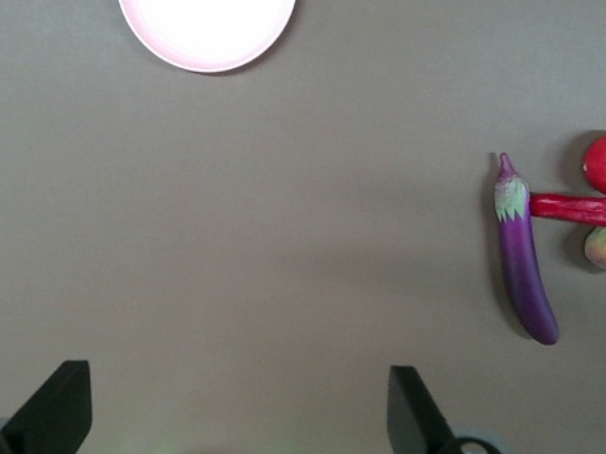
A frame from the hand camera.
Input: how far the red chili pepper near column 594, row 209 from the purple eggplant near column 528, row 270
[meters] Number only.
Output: 0.099
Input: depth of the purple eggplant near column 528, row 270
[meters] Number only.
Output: 0.616
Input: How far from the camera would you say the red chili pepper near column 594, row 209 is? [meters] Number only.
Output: 0.580
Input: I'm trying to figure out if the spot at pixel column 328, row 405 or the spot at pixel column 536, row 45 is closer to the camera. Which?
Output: spot at pixel column 536, row 45
